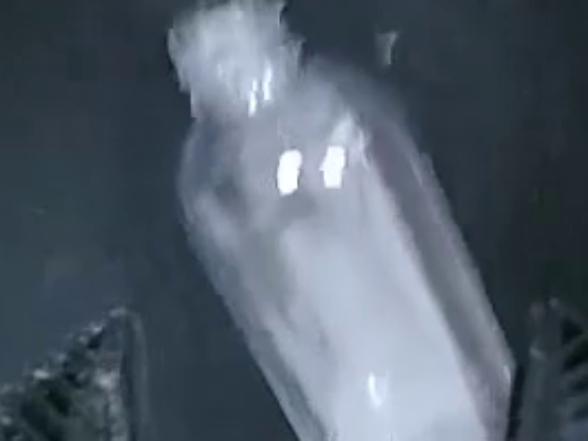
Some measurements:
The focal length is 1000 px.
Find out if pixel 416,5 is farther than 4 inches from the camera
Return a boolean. True
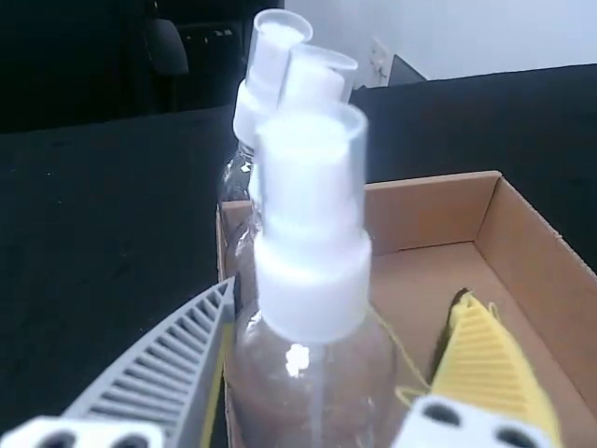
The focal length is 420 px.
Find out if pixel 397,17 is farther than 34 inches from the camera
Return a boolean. True
